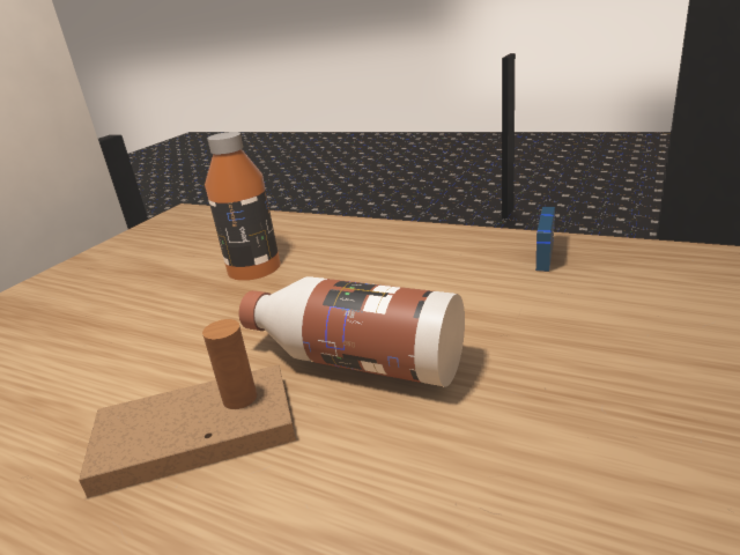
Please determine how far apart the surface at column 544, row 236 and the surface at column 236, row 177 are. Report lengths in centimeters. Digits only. 28.1
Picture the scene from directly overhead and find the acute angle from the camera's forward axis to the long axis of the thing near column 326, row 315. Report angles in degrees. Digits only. 63
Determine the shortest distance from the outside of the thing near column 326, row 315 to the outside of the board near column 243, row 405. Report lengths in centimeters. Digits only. 1.0
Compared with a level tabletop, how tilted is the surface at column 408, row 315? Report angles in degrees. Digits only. 32
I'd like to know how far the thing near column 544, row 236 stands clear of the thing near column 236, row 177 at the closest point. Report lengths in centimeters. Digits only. 25.2
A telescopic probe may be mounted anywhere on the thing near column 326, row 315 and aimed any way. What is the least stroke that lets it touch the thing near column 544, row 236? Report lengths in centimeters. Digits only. 14.0
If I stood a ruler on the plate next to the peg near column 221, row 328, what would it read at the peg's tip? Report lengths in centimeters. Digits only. 5.3
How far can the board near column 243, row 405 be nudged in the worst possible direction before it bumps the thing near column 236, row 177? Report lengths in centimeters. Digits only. 17.6
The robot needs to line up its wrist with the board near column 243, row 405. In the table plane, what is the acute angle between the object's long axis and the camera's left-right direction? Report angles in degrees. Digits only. 15
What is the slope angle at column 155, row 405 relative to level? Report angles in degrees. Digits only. 0
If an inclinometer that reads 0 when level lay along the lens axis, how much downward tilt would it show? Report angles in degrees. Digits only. 27
